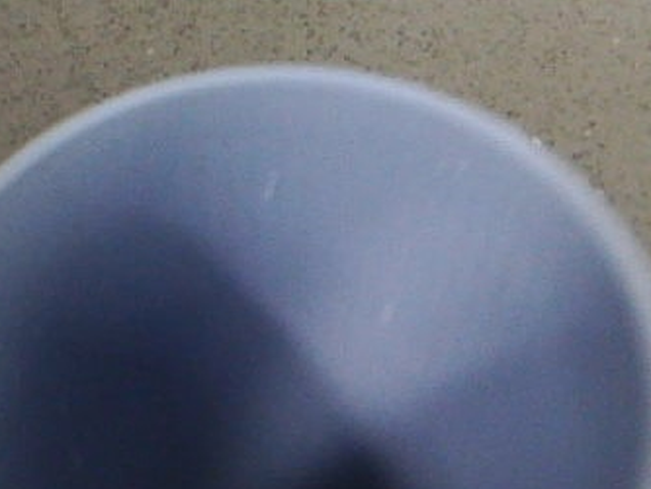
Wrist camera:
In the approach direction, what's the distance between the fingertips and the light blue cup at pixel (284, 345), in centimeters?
Close to 1.6cm.
